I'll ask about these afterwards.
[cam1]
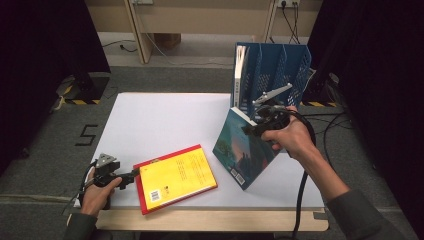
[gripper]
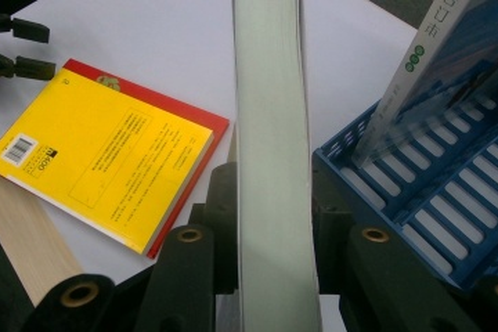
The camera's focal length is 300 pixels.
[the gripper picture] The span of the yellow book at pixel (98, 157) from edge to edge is 0.145 m.
